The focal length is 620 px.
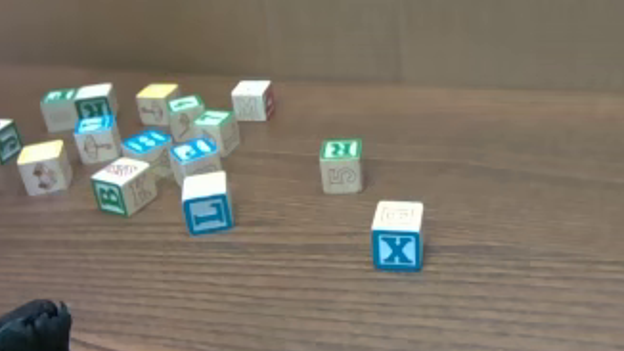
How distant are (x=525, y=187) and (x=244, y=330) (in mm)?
226

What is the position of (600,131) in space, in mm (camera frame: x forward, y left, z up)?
(506, -248, 37)

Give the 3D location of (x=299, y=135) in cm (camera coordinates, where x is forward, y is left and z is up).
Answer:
(56.8, 1.0, 3.7)

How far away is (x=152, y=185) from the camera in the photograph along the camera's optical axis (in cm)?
49.4

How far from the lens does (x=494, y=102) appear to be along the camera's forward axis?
0.577m

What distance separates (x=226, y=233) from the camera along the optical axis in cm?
45.2

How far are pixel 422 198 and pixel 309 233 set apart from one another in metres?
0.086

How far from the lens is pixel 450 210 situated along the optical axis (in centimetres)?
43.9

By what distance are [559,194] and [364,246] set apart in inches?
5.88

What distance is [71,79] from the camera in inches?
29.81

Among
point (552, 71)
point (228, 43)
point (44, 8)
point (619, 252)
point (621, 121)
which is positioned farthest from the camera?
point (44, 8)

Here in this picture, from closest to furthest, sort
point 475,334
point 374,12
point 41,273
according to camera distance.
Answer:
point 475,334
point 41,273
point 374,12

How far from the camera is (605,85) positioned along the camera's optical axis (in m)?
0.565

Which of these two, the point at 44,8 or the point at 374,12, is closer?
the point at 374,12

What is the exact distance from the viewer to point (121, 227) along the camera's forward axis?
474 mm

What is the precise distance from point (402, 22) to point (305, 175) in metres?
0.208

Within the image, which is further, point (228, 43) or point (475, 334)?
point (228, 43)

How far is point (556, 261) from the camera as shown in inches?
14.89

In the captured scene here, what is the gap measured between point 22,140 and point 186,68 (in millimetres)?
201

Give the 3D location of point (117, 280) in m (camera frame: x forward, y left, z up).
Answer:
(0.422, 0.120, -0.065)

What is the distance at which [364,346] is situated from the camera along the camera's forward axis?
13.60 inches

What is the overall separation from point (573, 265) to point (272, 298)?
18.4cm

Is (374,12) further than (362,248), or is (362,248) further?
(374,12)
